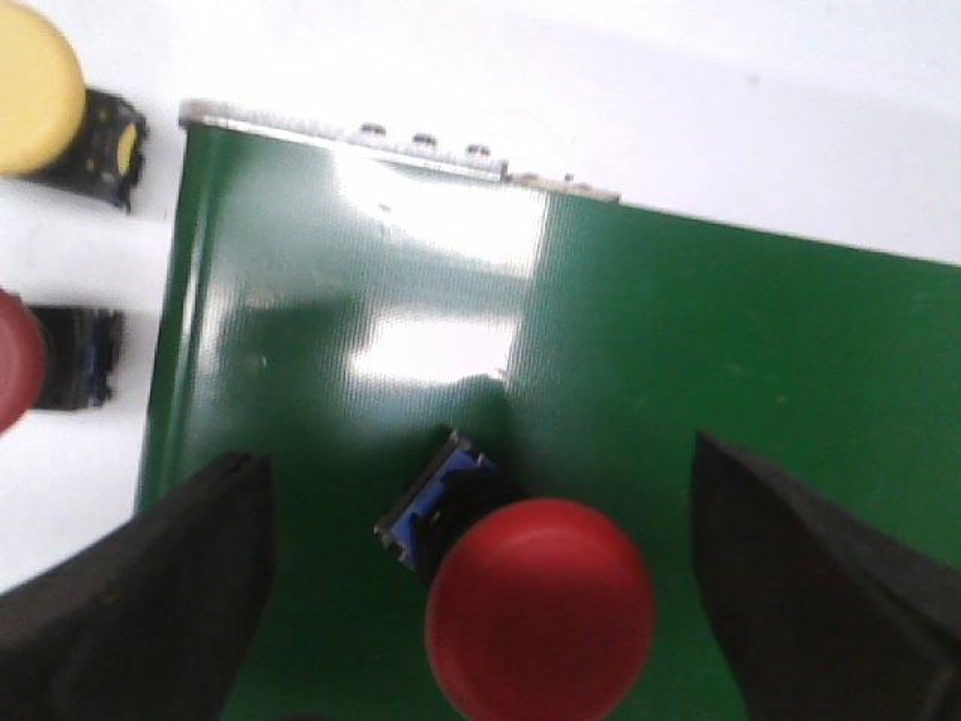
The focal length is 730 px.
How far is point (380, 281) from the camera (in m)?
0.18
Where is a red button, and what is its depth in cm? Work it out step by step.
Pixel: (538, 630)
Edge pixels: (427, 609), (652, 609)
Size in pixels = 652 - 427 = 225 px
Real size ~ 3.5 cm
Depth = focal length * real size / size in pixels = 730 * 3.5 / 225 = 11.4 cm
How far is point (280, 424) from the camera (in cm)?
17.9
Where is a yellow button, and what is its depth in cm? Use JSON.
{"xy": [41, 78], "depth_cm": 16.3}
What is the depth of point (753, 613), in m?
0.10
